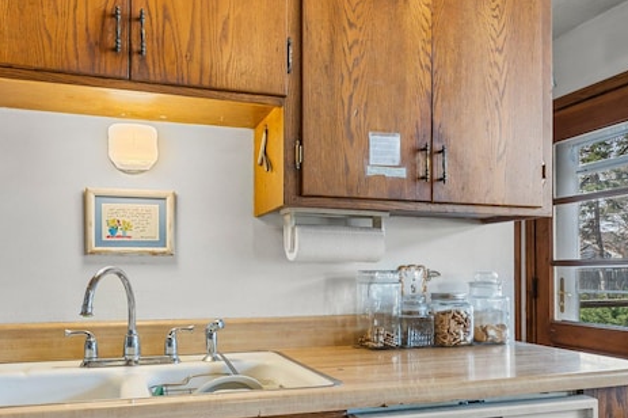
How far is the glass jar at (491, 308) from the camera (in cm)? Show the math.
Edges: (486, 272), (493, 344)
Actual span ≈ 25.1 cm
Span in the image = √((493 − 486)² + (344 − 272)²) = 72 px
Focal length ≈ 530 px
Distance from the camera = focal length × actual span ÷ span in the image = 530 × 25.1 ÷ 72 = 184.8 cm
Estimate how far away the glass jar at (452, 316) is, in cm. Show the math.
Edges: (452, 292), (452, 347)
Actual span ≈ 18.2 cm
Span in the image = 347 − 292 = 55 px
Distance from the camera = focal length × actual span ÷ span in the image = 530 × 18.2 ÷ 55 = 175.4 cm
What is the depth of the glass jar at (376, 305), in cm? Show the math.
Edges: (379, 270), (379, 349)
Actual span ≈ 25.8 cm
Span in the image = 349 − 270 = 79 px
Distance from the camera = focal length × actual span ÷ span in the image = 530 × 25.8 ÷ 79 = 173.1 cm
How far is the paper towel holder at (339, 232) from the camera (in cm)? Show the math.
Edges: (282, 236), (385, 236)
Actual span ≈ 33.3 cm
Span in the image = 385 − 282 = 103 px
Distance from the camera = focal length × actual span ÷ span in the image = 530 × 33.3 ÷ 103 = 171.3 cm
